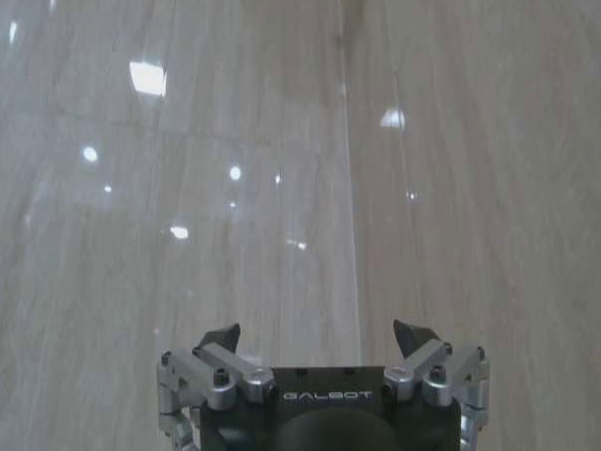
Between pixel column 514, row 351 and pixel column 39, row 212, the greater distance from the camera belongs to pixel column 39, row 212.
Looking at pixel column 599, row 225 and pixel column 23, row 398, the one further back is pixel column 23, row 398.
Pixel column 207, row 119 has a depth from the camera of 802 mm.
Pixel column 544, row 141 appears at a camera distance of 323 mm.
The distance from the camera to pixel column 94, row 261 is 648 mm.
